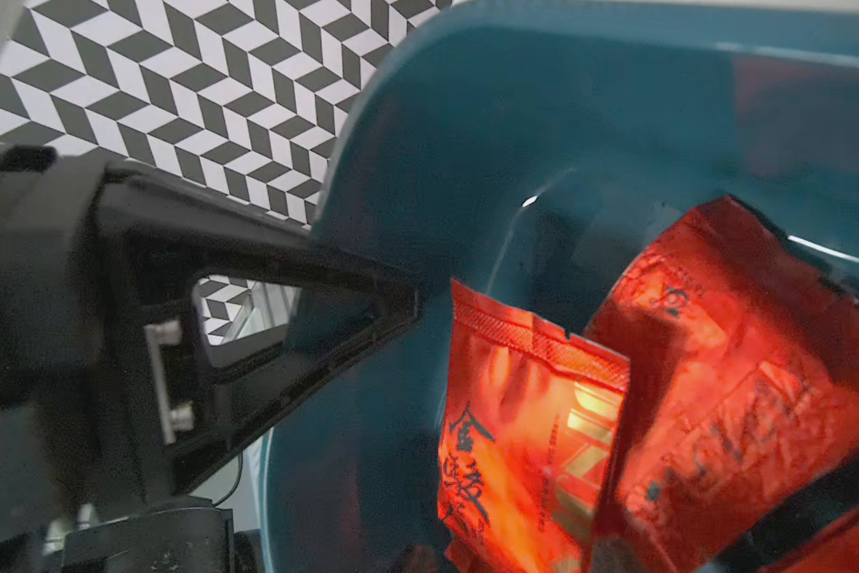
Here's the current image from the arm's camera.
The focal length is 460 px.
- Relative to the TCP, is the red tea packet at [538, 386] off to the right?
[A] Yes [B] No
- A
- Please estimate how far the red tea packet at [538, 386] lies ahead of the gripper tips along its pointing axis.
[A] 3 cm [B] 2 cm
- A
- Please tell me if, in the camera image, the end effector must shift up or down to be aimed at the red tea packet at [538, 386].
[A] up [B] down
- A
